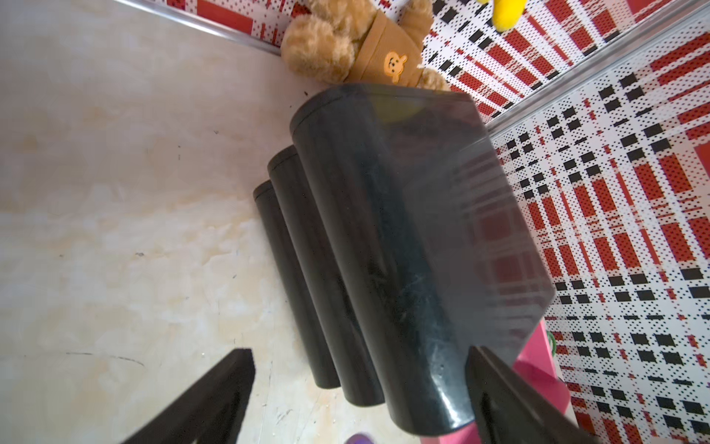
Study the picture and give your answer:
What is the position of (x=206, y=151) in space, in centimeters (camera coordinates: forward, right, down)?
(27.3, -16.4, -7.0)

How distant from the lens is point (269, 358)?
24.8 centimetres

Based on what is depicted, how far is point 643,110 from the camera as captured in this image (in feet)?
1.631

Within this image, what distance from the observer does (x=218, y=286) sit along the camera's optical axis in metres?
0.242

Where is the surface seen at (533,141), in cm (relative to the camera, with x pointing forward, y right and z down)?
(65.2, 46.7, -19.2)

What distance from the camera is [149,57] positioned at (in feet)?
0.885

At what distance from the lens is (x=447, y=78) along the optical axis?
0.548 meters

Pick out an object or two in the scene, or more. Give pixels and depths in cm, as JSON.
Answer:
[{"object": "cabinet", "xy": [384, 230], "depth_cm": 14.1}]

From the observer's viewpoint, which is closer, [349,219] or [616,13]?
[349,219]

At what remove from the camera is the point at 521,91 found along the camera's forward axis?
0.612m

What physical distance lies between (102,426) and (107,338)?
0.056m

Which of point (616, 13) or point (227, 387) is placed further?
point (616, 13)

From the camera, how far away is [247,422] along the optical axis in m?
0.224

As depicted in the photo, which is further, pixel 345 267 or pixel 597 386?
pixel 597 386

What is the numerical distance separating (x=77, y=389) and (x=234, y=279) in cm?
12.0

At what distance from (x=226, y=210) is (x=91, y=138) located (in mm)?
123

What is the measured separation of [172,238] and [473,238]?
0.858ft

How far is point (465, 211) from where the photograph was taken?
180 mm
